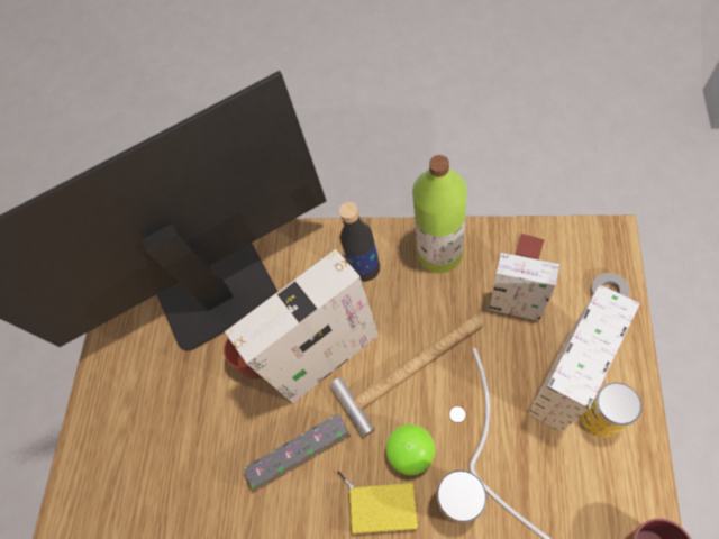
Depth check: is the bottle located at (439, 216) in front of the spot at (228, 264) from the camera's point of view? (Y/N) Y
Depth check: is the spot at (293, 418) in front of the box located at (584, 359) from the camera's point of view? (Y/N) N
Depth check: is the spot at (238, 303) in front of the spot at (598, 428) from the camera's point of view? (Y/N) N
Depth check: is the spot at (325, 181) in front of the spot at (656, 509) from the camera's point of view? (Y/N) N
